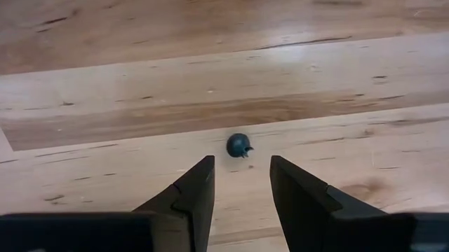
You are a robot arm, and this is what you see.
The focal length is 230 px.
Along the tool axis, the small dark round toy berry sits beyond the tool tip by 0.03 meters.
